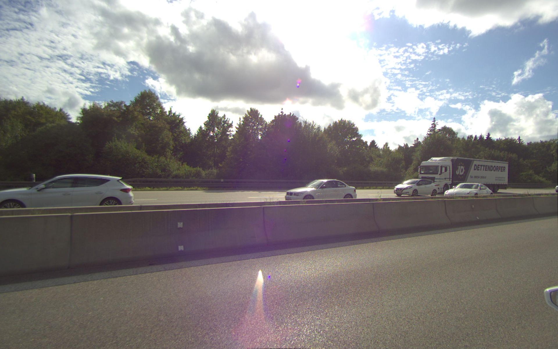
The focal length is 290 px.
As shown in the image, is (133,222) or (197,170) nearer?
(133,222)

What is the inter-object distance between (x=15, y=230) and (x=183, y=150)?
4528 centimetres

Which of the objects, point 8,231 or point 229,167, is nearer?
point 8,231

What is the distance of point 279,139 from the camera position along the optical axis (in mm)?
41329

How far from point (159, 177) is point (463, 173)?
110 ft

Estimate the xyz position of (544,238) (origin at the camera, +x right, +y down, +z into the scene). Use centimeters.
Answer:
(684, 154, 745)

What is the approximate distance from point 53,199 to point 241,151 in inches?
1157

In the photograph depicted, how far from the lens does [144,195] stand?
1100 cm

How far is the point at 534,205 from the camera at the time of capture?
44.4 ft

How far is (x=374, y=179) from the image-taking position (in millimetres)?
49580

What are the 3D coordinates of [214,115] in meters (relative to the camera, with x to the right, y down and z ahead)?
(-12.54, -11.11, 53.77)

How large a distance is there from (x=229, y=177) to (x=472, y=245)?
31.3 metres

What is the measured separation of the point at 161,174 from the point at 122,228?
28309 millimetres

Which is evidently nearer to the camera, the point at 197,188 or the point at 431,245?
the point at 431,245

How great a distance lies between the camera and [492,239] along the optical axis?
7193mm

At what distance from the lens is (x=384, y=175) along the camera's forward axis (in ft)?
165

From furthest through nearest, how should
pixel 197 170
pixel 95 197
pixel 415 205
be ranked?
pixel 197 170, pixel 95 197, pixel 415 205

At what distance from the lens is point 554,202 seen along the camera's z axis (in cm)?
1482

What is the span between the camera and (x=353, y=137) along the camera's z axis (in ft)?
224

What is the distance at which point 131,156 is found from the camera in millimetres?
29583

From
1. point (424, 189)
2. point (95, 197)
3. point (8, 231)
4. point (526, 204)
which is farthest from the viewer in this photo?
point (424, 189)

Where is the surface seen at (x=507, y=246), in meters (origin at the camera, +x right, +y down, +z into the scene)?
(5.15, 1.52, 6.51)

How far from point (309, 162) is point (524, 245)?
124ft
